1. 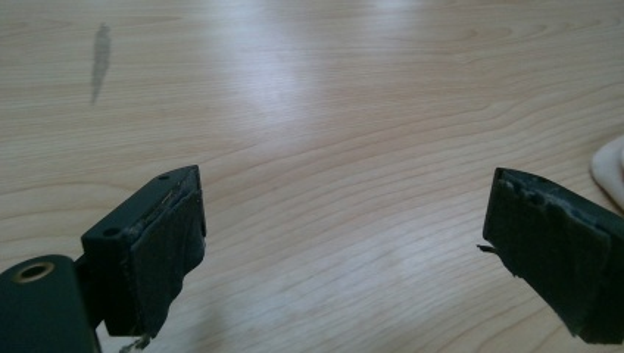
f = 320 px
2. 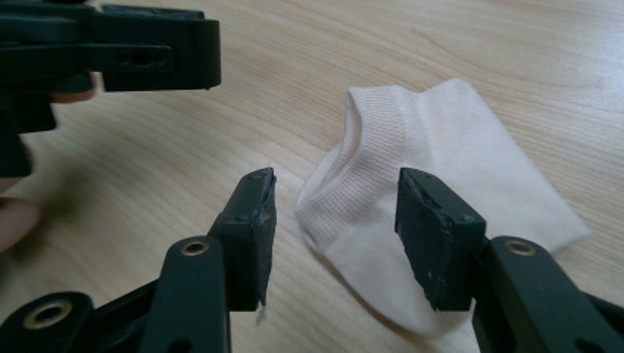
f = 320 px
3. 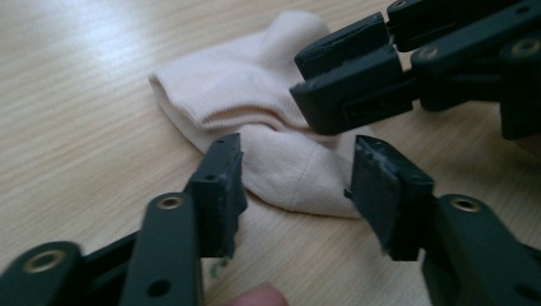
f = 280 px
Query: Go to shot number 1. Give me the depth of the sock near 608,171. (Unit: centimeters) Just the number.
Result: 18.6
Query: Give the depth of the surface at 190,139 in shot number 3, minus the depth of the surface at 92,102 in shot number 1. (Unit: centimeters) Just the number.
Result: -6.1
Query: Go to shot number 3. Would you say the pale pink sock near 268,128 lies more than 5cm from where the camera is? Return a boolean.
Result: true
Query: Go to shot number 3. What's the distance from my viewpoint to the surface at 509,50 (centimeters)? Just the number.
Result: 7.5
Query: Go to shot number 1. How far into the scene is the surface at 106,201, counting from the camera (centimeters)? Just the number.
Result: 13.6
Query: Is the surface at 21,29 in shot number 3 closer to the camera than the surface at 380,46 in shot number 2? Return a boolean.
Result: true
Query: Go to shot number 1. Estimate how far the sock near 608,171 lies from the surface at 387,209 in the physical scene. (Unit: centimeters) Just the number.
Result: 14.3
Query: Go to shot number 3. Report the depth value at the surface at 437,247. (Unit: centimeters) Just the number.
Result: 6.4
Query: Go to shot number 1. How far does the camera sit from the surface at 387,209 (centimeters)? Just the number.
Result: 15.1
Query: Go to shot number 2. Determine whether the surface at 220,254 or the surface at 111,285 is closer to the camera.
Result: surface at 220,254
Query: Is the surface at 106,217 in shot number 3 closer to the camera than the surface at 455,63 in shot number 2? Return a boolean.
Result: true
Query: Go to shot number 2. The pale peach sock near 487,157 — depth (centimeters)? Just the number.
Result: 12.4
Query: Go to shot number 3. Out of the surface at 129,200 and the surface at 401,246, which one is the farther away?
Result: surface at 129,200
